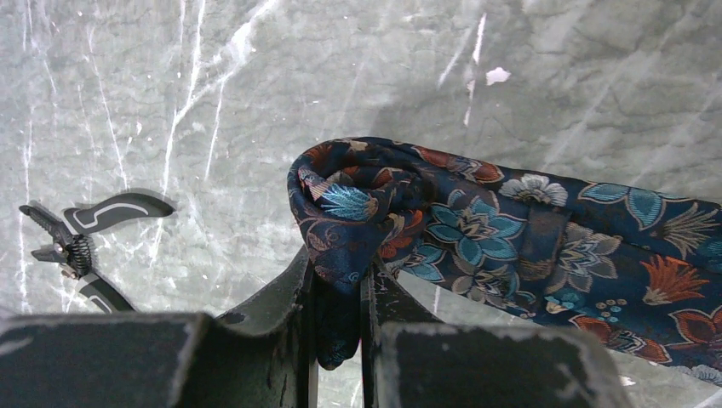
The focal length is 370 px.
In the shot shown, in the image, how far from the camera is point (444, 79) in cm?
15.1

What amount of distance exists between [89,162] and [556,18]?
0.288 m

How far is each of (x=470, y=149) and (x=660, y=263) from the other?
80 mm

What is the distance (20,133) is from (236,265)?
0.206 m

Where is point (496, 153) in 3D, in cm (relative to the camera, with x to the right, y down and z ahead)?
(5.7, -2.2, 15.2)

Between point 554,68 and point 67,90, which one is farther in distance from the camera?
point 67,90

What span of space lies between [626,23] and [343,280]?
128mm

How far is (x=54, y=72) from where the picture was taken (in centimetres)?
23.9

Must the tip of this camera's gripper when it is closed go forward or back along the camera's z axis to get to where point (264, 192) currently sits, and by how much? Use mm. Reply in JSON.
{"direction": "forward", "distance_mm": 54}

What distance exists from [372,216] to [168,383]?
8.3 centimetres

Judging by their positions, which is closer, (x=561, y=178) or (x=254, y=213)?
(x=561, y=178)

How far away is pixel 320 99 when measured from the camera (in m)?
0.174

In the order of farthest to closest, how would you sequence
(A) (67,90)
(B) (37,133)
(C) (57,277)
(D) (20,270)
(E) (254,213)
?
(D) (20,270), (C) (57,277), (B) (37,133), (A) (67,90), (E) (254,213)

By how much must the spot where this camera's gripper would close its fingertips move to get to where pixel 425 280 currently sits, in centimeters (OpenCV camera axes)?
(3.8, 1.9, 3.2)

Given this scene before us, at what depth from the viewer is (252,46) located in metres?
0.179

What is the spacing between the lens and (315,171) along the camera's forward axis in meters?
0.130

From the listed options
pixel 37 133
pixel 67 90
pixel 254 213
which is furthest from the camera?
pixel 37 133

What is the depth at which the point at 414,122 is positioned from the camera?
0.527 ft

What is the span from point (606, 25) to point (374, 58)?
3.38 inches

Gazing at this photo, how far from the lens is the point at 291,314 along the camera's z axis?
0.075 metres

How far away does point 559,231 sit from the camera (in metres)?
0.136

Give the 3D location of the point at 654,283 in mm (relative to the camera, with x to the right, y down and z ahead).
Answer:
(106, 28, 130)

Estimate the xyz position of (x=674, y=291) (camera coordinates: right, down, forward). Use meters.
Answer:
(0.112, 0.030, 0.129)

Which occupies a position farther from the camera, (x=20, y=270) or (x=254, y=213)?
(x=20, y=270)

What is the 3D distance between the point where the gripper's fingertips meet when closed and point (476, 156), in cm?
6.7

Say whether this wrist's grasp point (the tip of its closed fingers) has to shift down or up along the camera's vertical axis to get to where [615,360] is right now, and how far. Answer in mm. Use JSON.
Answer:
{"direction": "down", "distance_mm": 50}

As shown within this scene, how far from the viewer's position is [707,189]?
0.129 m
